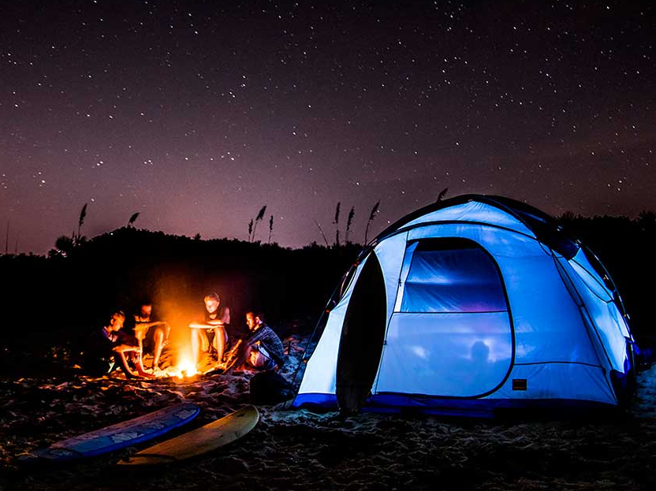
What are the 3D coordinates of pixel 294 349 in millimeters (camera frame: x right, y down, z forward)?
(-639, 1988, 9764)

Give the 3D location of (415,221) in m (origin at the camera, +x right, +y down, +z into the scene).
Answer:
(1.14, -0.32, 6.58)

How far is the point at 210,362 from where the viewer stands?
29.4ft

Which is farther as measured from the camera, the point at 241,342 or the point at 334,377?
the point at 241,342

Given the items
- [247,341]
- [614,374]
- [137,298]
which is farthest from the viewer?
[137,298]

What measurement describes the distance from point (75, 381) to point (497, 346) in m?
6.00

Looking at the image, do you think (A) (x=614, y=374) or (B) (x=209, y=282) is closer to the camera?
(A) (x=614, y=374)

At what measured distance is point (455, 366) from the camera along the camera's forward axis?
20.7 feet

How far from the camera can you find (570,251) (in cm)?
598

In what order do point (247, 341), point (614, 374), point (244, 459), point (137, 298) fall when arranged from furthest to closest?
point (137, 298), point (247, 341), point (614, 374), point (244, 459)

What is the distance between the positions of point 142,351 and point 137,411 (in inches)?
102

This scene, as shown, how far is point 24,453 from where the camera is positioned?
15.5 feet

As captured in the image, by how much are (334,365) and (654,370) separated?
4571 millimetres

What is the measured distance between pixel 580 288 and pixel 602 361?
0.84 m

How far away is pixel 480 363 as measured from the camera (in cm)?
625

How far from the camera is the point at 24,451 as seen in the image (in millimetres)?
4862

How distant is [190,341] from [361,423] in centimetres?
441

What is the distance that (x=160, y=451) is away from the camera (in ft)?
15.2

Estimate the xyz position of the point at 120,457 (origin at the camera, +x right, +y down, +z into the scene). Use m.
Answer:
(-1.91, 1.94, 4.76)

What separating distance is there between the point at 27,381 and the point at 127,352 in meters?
1.38

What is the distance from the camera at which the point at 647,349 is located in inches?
301

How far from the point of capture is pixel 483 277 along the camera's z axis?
6464 millimetres

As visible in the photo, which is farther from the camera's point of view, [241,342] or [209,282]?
[209,282]
